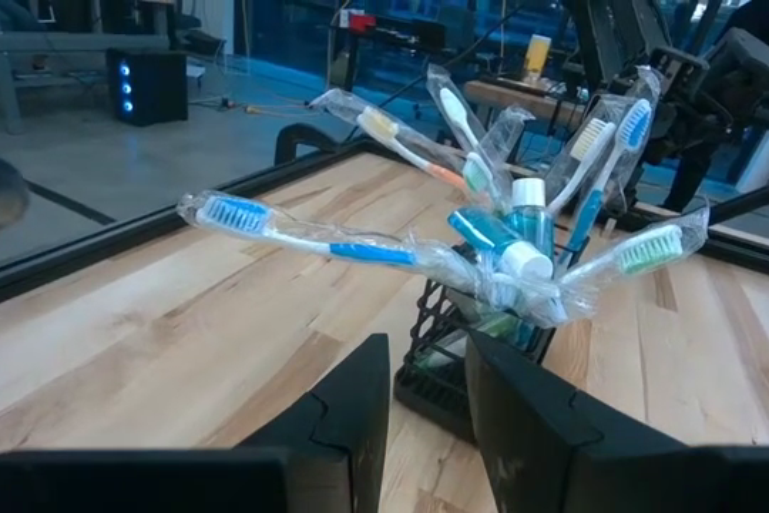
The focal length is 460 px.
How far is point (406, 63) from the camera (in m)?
4.554
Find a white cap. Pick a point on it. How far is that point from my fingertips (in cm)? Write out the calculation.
Where the fingertips would meet: pixel (433, 341), depth ≈ 11.0 cm
White cap: pixel (524, 262), depth ≈ 22.6 cm
Forward = object depth − fingertip depth = 22.6 − 11.0 = 11.6 cm
Right of the fingertips ≈ 5.6 cm
Down from the fingertips ≈ -1.8 cm
Distance = √(forward² + right² + down²) = √(11.6² + 5.6² + (-1.8)²) = 13.0 cm
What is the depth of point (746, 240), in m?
0.681
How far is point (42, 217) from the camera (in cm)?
208.6
